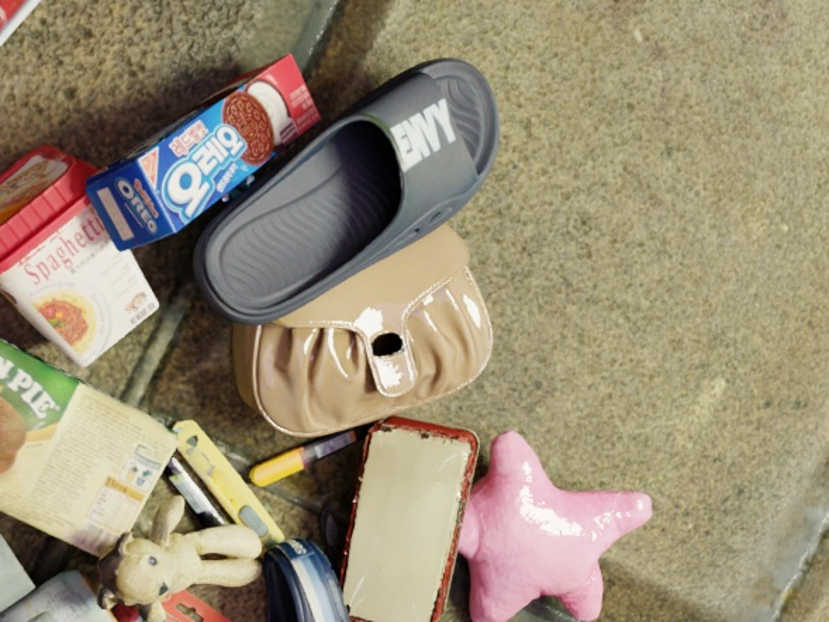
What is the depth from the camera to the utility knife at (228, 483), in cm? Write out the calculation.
Opposite edges: (175, 422), (275, 544)
Real span parallel to the image plane ≈ 12.9 cm
Span in pixels = √((275 − 175)² + (544 − 422)²) = 158 px
Focal length ≈ 1290 px
Distance = focal length × real span / span in pixels = 1290 × 12.9 / 158 = 105.3 cm
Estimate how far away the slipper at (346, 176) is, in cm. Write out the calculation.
Opposite edges: (214, 307), (493, 92)
Real span parallel to the image plane ≈ 25.1 cm
Span in pixels = √((493 − 214)² + (307 − 92)²) = 352 px
Distance = focal length × real span / span in pixels = 1290 × 25.1 / 352 = 92.0 cm
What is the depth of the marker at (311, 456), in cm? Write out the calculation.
Opposite edges: (247, 480), (364, 432)
Real span parallel to the image plane ≈ 10.5 cm
Span in pixels = √((364 − 247)² + (480 − 432)²) = 126 px
Distance = focal length × real span / span in pixels = 1290 × 10.5 / 126 = 107.5 cm
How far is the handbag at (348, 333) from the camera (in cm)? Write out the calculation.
Opposite edges: (246, 405), (480, 292)
Real span parallel to the image plane ≈ 20.3 cm
Span in pixels = √((480 − 246)² + (405 − 292)²) = 260 px
Distance = focal length × real span / span in pixels = 1290 × 20.3 / 260 = 100.7 cm
